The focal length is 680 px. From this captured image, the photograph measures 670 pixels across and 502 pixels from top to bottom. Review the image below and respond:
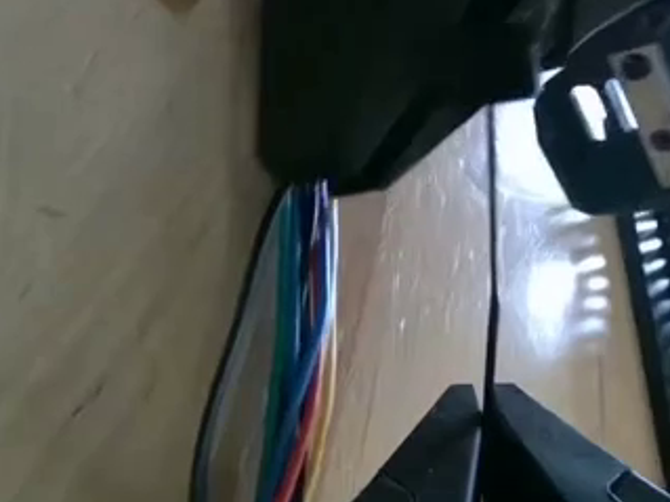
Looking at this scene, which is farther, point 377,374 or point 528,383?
point 528,383

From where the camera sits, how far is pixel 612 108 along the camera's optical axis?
0.522ft

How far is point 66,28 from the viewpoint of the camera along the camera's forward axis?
0.14 m

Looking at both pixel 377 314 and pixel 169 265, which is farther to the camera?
pixel 377 314

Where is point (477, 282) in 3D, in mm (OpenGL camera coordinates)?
(49, -11, -230)

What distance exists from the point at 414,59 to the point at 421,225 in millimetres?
151

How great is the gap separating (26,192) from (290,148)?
0.07 m

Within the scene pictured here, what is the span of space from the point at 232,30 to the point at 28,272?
87 mm

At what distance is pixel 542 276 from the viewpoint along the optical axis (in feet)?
0.89

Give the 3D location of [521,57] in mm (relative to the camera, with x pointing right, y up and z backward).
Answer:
(20, 20, -71)

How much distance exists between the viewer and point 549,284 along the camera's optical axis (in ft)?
0.90

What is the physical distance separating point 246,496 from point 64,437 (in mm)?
37

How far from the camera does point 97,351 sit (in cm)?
12.1

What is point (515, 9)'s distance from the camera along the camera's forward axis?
0.07 meters

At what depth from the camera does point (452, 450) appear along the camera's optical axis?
0.08m

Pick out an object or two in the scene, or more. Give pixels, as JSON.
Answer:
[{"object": "cables", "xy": [286, 366]}]

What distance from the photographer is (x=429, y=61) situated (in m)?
0.07

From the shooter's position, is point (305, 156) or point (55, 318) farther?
point (55, 318)
